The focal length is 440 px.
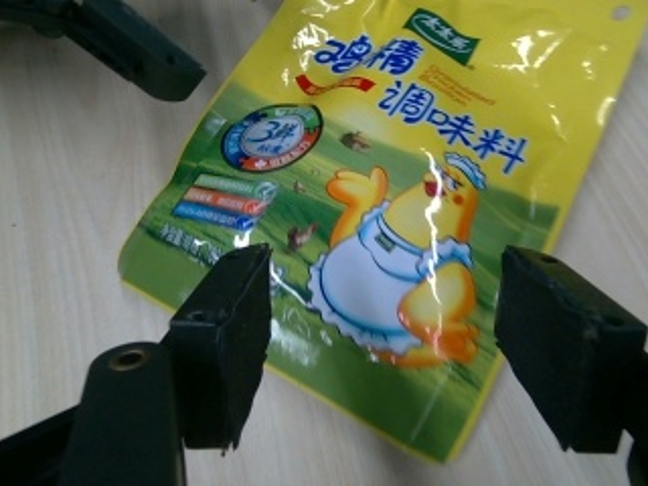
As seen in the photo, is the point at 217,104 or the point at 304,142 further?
the point at 217,104

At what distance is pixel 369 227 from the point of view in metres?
0.153

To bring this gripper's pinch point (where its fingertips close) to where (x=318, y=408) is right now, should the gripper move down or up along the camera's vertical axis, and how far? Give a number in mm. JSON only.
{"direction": "down", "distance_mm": 52}

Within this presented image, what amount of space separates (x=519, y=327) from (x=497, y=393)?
0.072 m

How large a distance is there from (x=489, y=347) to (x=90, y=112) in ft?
0.692

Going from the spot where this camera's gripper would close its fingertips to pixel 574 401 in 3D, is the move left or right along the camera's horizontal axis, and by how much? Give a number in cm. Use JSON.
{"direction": "right", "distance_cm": 2.9}

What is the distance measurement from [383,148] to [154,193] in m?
0.104

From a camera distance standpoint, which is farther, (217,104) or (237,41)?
(237,41)

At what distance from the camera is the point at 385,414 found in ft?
0.456

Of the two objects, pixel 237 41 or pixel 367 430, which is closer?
pixel 367 430

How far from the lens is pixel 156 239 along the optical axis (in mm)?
169

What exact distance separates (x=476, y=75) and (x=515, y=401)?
13.1 centimetres

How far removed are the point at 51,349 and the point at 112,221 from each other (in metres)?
0.056

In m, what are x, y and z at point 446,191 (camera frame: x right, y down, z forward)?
(0.044, -0.019, 0.156)

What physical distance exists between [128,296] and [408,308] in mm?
112

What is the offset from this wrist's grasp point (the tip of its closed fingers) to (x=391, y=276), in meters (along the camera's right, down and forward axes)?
(0.009, 0.005, 0.035)

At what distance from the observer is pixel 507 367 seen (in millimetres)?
154

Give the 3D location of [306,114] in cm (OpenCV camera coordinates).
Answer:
(-0.7, -5.2, 17.8)

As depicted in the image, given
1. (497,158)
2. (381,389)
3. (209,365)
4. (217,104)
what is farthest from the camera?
(217,104)

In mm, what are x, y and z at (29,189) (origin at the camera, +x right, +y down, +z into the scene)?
(-134, -25, 205)

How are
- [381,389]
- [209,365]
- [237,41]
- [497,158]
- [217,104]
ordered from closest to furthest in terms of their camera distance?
[209,365] < [381,389] < [497,158] < [217,104] < [237,41]

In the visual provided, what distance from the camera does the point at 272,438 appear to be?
0.154 m

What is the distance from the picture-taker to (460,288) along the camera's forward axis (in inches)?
5.77

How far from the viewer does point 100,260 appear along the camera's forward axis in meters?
0.188

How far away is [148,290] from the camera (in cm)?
16.5

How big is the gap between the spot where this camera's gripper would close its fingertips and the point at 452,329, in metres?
0.048

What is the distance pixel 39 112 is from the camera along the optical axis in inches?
8.80
